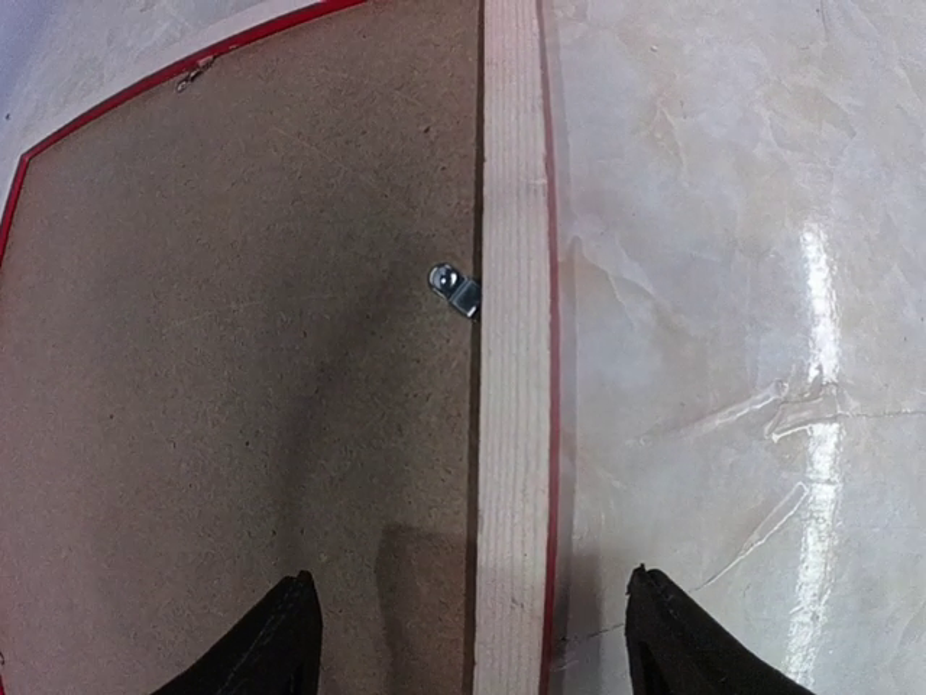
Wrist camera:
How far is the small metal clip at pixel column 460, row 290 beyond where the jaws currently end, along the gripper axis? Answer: Roughly 6.1 cm ahead of the tips.
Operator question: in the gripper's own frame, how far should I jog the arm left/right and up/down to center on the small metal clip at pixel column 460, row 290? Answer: Go 0.2 cm to the left and 4.3 cm up.
